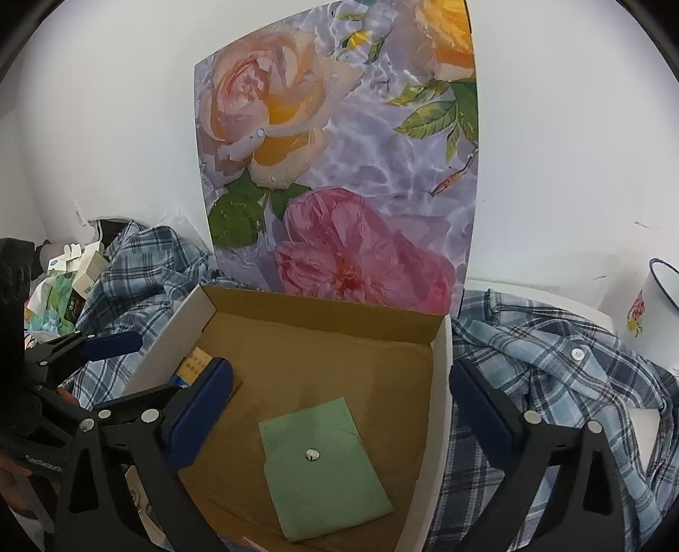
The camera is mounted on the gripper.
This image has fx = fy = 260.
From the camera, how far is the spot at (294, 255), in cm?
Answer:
25.9cm
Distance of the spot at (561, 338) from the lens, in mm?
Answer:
156mm
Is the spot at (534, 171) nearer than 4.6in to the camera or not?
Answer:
no
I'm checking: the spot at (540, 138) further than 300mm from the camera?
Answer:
no
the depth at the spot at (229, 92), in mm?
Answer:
206mm
